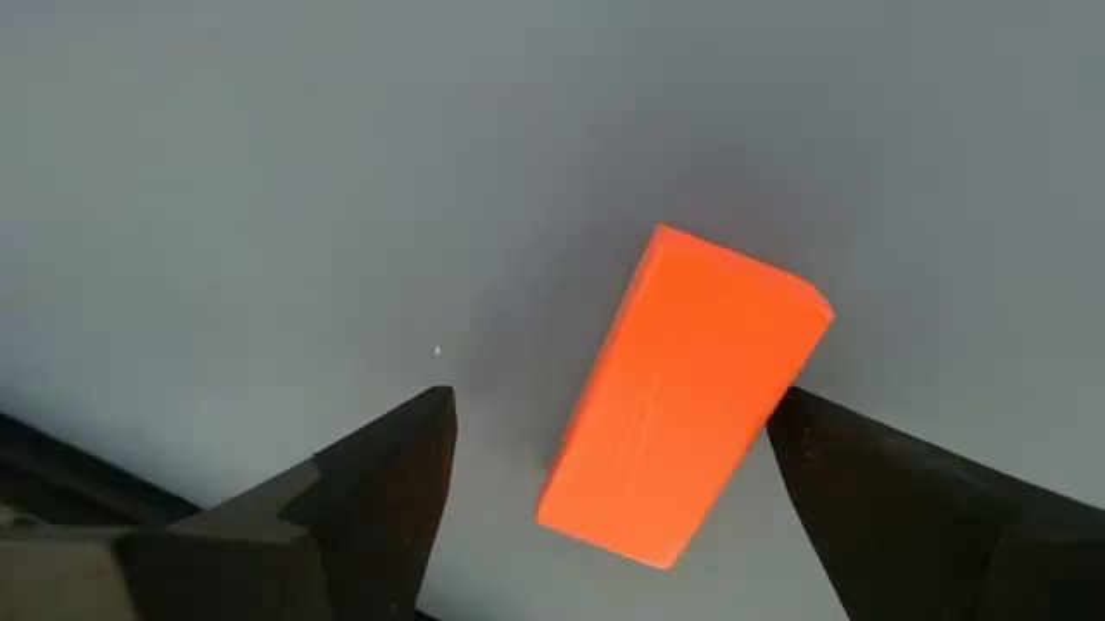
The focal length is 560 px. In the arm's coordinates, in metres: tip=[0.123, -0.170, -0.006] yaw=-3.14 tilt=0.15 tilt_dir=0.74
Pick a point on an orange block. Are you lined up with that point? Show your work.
Orange block: pixel (722, 319)
Spot straight below the gripper: (608, 413)
Error right in the picture ≈ 0.019 m
Error up in the picture ≈ 0.022 m
Picture right, in the arm's axes = (cos(yaw), sin(yaw)) = (cos(-3.14), sin(-3.14)) = (-1.000, -0.002)
Picture up, in the arm's axes = (-sin(yaw), cos(yaw)) = (0.002, -1.000)
Move = error right × picture right + error up × picture up = 0.019 × (-1.000, -0.002) + 0.022 × (0.002, -1.000) = (-0.019, -0.022) m
Goal = tip + move = (0.123, -0.170) + (-0.019, -0.022) = (0.104, -0.192) m
Distance to move = √((-0.019)² + (-0.022)²) = 0.029 m
Lined up (within 0.02 m)? 0.029 ≥ 0.02, so no
